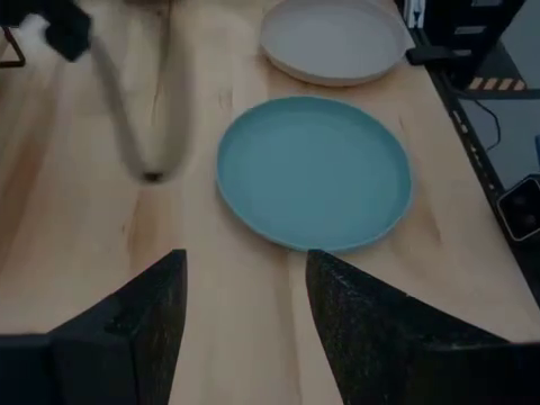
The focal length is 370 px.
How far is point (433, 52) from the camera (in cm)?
47.7
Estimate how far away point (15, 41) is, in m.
0.47
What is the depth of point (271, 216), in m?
0.34
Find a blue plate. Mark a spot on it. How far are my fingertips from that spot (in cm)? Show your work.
Where the fingertips would meet: at (253, 270), depth ≈ 11.0 cm
Blue plate: at (315, 180), depth ≈ 36.9 cm
Ahead = object depth − fingertip depth = 36.9 − 11.0 = 25.9 cm
Right of the fingertips ≈ 8.7 cm
Down from the fingertips ≈ -4.5 cm
Distance = √(ahead² + right² + down²) = √(25.9² + 8.7² + (-4.5)²) = 27.7 cm
